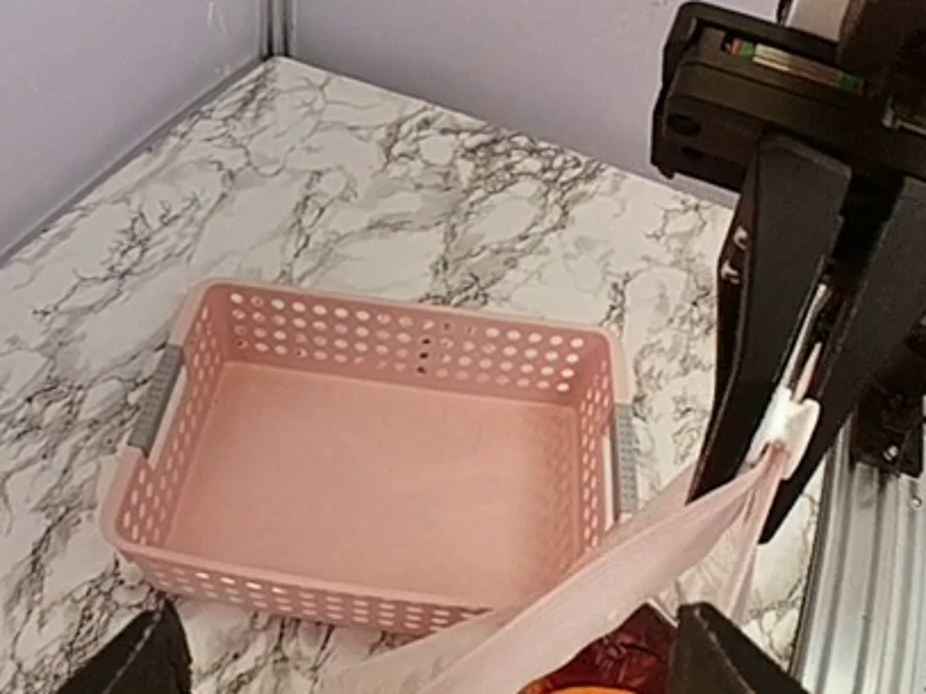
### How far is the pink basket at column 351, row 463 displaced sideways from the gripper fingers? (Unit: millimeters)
left 48

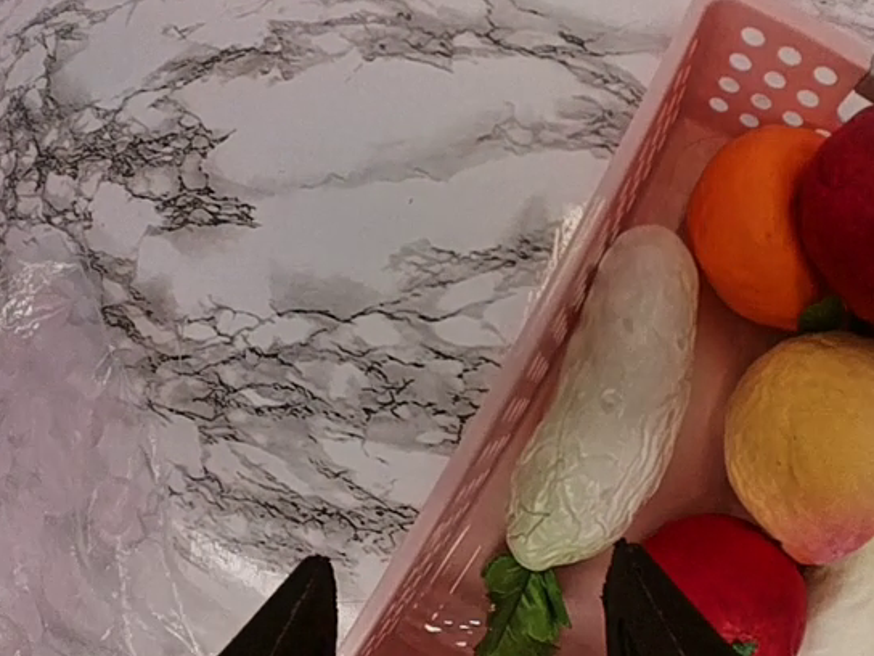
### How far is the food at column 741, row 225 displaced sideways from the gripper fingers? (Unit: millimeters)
right 89

